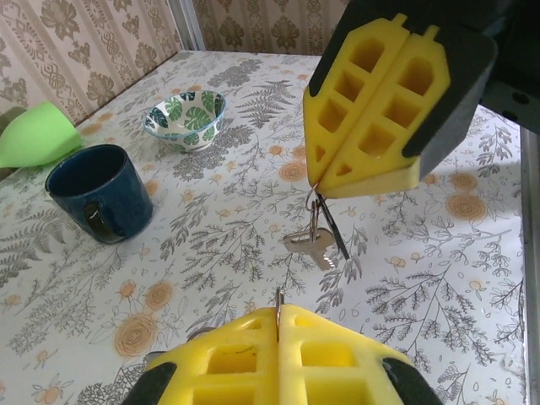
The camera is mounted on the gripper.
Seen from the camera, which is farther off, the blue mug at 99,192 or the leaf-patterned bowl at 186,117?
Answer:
leaf-patterned bowl
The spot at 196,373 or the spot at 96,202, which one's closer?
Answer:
spot at 196,373
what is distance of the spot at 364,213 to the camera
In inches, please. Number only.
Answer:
14.4
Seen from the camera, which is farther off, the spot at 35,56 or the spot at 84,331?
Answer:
spot at 35,56
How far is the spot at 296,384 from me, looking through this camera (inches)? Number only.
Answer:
2.2
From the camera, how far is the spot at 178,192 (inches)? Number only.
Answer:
17.2
